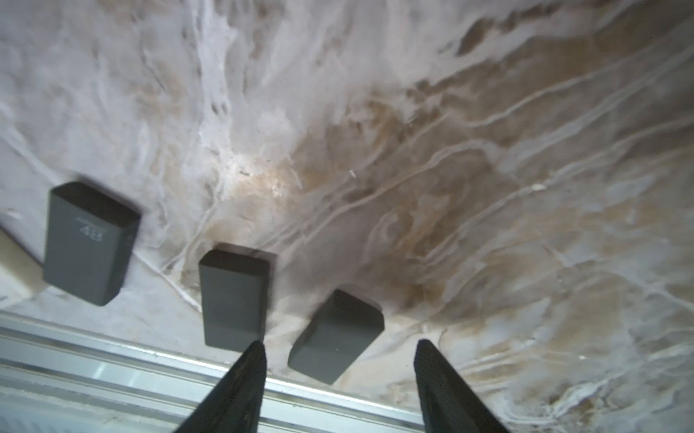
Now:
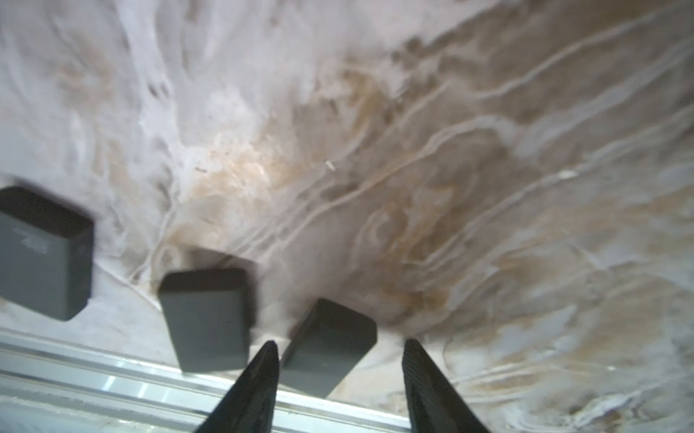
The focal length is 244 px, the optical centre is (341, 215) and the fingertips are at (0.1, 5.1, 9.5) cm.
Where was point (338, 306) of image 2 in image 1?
[350, 296]
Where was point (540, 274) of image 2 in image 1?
[519, 269]
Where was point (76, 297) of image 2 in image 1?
[114, 283]
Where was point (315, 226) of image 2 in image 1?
[335, 224]
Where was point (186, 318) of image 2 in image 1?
[219, 295]
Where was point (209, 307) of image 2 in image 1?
[237, 288]
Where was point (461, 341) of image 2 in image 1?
[455, 331]
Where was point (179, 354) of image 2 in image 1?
[206, 331]
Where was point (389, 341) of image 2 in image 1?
[392, 330]
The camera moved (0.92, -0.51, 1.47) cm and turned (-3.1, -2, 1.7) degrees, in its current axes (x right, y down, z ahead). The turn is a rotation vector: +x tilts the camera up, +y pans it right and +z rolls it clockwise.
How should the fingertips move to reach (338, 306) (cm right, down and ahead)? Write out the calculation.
Same point in image 1: (350, 296)
Lens distortion: small
With the camera's turn undone = (350, 296) rotated by (3.1, 2, -1.7) degrees = (361, 281)
Parallax in y = 281 - 306 = -25 px
Pixels from centre = 281 - 215 = 66 px
Depth = (focal length × move down - pixels from centre × move ahead) / parallax = (244 × (-0.51) - 66 × 1.47) / (-25) = (-124.44 - 97.02) / (-25) = -221.46 / (-25) = 8.9 cm
Right of the camera ≈ -0.1 cm
Down from the camera ≈ 3.1 cm
From the fingertips = (right, down, depth) - fingertips = (-0.1, 3.1, 8.9) - (0.1, 5.1, 9.5) = (-0.2, -2.0, -0.6) cm
Would the fingertips close on that exact spot? no
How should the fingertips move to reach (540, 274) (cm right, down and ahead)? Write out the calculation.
Same point in image 1: (519, 269)
Lens distortion: small
With the camera's turn undone = (519, 269) rotated by (3.1, 2, -1.7) degrees = (532, 251)
Parallax in y = 251 - 274 = -23 px
Pixels from centre = 251 - 215 = 36 px
Depth = (focal length × move down - pixels from centre × move ahead) / parallax = (244 × (-0.51) - 36 × 1.47) / (-23) = (-124.44 - 52.92) / (-23) = -177.36 / (-23) = 7.7 cm
Right of the camera ≈ 6.3 cm
Down from the camera ≈ 1.7 cm
From the fingertips = (right, down, depth) - fingertips = (6.3, 1.7, 7.7) - (0.1, 5.1, 9.5) = (6.2, -3.4, -1.8) cm
Would the fingertips close on that exact spot? no
